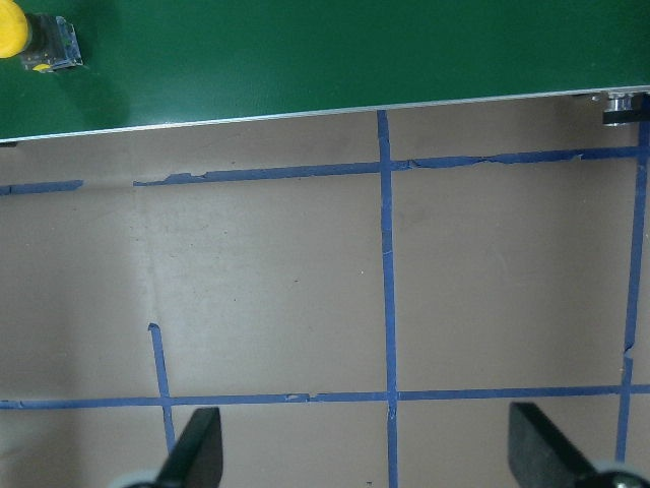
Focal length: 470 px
the yellow button at (14,29) gripper-relative location: left by 23 cm, up by 19 cm, forward by 18 cm
